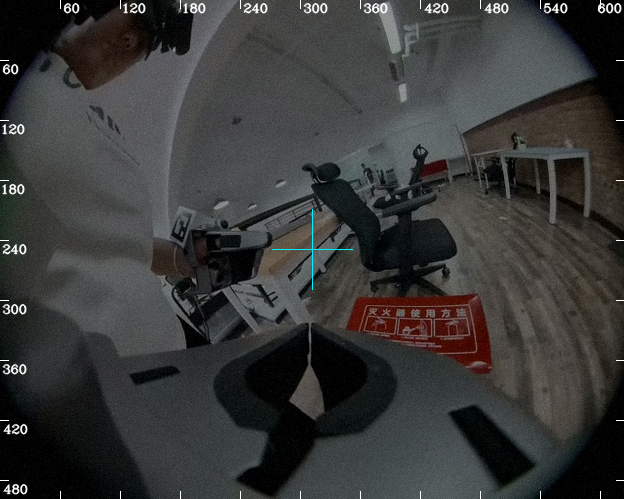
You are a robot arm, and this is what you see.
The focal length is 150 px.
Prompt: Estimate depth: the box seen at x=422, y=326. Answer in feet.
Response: 0.9

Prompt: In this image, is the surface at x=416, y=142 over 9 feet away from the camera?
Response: yes

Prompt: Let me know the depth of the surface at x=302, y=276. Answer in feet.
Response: 6.3

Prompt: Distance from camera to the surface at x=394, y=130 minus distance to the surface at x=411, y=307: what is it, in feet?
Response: 11.4

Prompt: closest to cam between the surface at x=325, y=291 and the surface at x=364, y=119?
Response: surface at x=325, y=291

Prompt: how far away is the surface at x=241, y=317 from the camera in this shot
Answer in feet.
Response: 4.7

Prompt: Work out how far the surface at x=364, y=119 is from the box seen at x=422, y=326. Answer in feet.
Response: 21.5

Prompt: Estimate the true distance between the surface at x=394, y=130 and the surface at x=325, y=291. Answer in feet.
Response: 19.1

